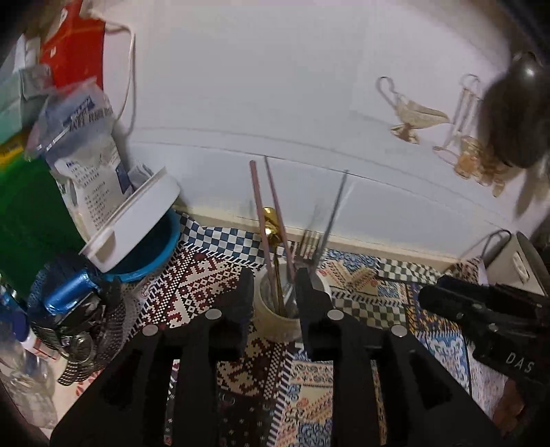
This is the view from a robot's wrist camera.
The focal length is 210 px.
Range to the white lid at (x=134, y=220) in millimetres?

202

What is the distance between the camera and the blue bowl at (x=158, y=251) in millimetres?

291

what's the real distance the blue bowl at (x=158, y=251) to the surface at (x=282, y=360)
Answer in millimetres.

243

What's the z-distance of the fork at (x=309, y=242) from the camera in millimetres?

383

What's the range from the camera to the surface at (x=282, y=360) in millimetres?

244

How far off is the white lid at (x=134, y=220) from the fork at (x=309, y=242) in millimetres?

290

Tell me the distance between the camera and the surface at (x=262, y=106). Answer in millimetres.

255

